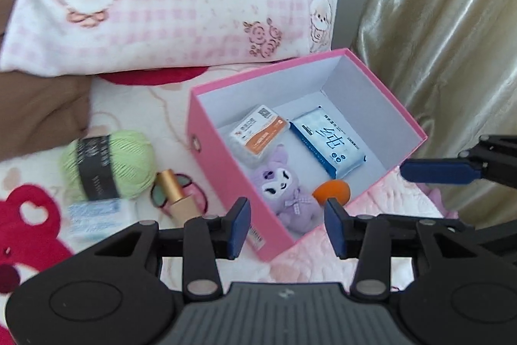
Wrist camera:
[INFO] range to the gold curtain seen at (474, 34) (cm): 60
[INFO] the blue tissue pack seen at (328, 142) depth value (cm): 45
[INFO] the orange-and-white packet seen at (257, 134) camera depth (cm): 40
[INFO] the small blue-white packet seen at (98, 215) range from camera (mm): 272
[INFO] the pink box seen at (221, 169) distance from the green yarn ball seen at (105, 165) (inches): 5
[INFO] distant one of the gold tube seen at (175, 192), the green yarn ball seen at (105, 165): gold tube
